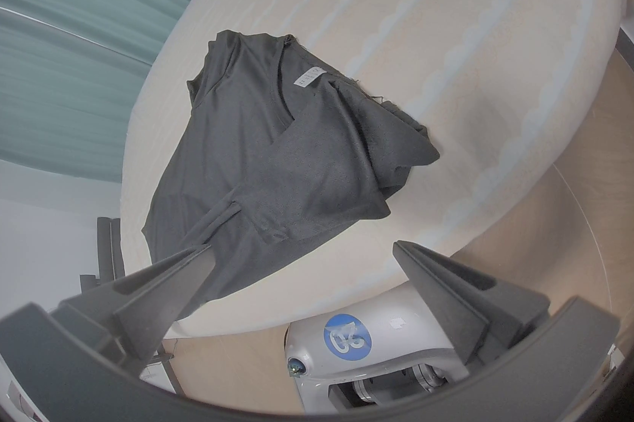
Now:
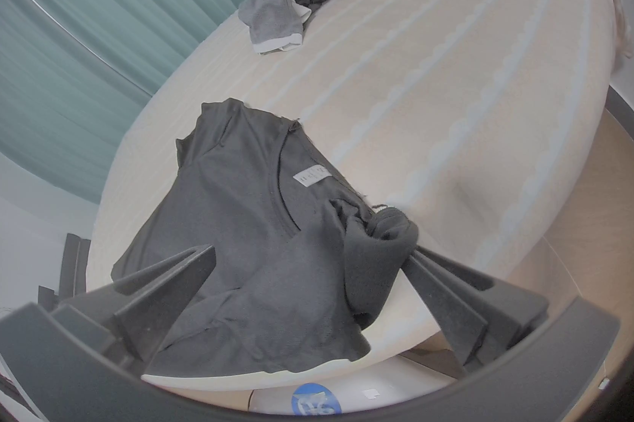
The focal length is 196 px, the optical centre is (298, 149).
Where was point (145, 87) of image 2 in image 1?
[147, 59]
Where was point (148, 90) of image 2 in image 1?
[149, 62]
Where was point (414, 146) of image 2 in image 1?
[428, 52]
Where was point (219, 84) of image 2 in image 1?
[219, 32]
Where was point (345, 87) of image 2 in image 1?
[350, 6]
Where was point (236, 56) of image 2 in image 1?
[231, 2]
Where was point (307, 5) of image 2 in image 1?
out of view
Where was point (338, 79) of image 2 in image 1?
[342, 0]
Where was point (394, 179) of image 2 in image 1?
[411, 86]
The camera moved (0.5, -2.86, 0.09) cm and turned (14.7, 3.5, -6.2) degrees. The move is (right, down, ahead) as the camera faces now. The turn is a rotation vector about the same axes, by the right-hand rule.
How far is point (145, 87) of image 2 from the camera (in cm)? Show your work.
Match in image 1: (147, 59)
Lens distortion: too large to triangulate
Estimated depth ≈ 130.7 cm
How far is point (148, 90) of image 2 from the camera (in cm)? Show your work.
Match in image 1: (149, 62)
Lens distortion: too large to triangulate
Estimated depth ≈ 133.3 cm
